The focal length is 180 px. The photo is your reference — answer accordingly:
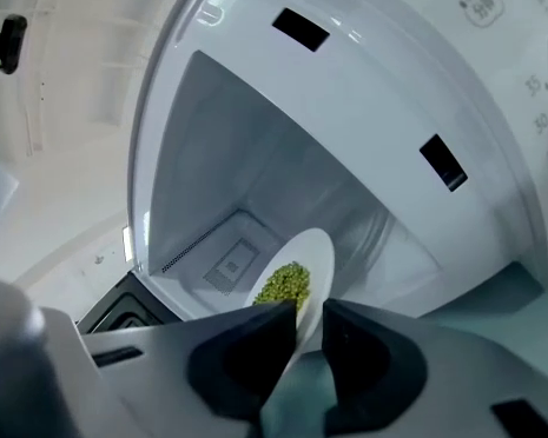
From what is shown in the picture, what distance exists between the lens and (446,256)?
64 mm

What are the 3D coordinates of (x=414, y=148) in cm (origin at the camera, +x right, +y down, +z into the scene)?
(5.2, -2.7, 5.1)

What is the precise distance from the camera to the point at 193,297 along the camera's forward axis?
26.2 cm

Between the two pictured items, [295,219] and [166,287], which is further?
[295,219]

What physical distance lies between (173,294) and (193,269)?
61 mm

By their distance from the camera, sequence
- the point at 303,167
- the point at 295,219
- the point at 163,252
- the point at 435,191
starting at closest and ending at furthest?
the point at 435,191 → the point at 163,252 → the point at 303,167 → the point at 295,219

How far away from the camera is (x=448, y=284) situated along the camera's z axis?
70mm

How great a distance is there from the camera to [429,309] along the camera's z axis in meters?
0.08

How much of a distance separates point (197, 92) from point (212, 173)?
0.375 ft

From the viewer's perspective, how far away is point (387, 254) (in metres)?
0.12

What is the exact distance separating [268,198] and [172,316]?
0.968 feet

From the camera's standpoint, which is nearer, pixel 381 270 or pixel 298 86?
pixel 298 86

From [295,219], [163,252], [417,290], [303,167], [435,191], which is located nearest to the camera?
[435,191]

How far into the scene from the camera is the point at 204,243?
0.33m

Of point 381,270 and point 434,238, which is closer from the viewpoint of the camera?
point 434,238

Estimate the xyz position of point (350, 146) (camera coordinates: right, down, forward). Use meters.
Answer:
(0.030, -0.029, 0.062)

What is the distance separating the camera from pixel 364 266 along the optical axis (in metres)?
0.14

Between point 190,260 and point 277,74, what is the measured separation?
0.31 meters

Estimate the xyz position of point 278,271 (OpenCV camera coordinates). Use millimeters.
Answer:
(4, 48, 161)

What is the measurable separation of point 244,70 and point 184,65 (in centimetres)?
3.9

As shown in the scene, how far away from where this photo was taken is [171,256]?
26.8 cm

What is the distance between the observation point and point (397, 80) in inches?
1.64

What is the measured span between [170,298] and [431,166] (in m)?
0.32
